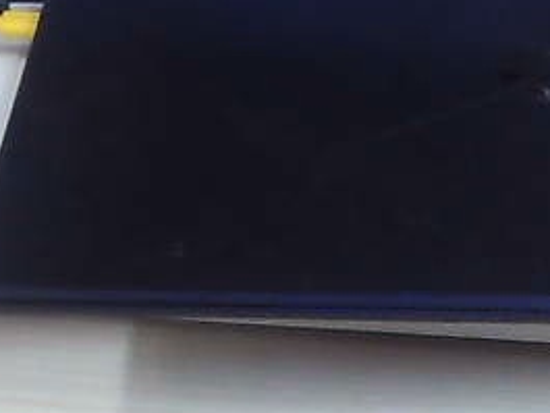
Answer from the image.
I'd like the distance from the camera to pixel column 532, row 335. approx. 11.6 inches
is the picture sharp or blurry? pretty blurry
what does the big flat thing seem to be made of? maybe smooth plastic or glass, hard to be sure
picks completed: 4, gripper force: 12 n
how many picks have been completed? 4 picks
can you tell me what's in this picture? a large, very dark flat object with a bluish edge fills most of the view, with a pale surface below it and a bit of yellow in the top left corner.
